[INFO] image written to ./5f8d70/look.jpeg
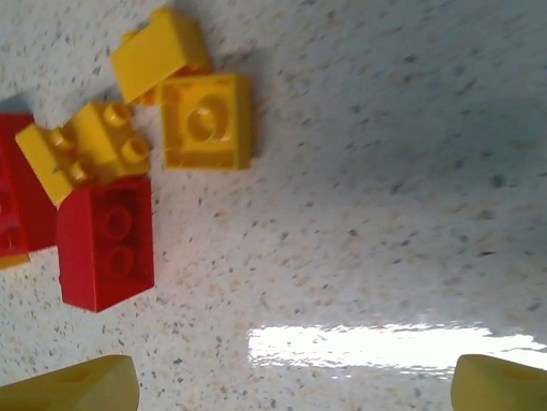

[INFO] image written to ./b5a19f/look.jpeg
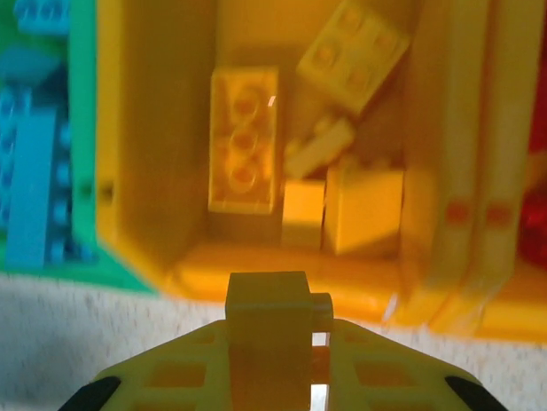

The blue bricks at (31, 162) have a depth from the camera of 140 millimeters.
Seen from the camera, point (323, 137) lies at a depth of 151 millimeters.
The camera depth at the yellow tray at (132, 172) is 126 millimeters.
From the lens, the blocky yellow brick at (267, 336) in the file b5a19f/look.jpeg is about 81 millimeters away.
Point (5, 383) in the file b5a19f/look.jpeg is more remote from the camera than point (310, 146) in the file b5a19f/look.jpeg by 93 millimeters.
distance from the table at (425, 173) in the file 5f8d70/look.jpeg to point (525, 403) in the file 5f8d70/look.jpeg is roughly 76 millimeters
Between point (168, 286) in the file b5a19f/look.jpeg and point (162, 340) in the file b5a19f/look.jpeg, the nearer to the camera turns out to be point (168, 286) in the file b5a19f/look.jpeg.
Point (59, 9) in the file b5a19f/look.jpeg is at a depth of 185 millimeters.
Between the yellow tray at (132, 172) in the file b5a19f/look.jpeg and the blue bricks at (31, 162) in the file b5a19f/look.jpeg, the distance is 49 millimeters.
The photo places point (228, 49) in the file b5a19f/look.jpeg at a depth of 184 millimeters.
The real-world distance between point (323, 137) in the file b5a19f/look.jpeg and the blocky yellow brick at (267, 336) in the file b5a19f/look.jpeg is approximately 95 millimeters.
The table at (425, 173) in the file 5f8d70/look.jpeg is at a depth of 128 millimeters.
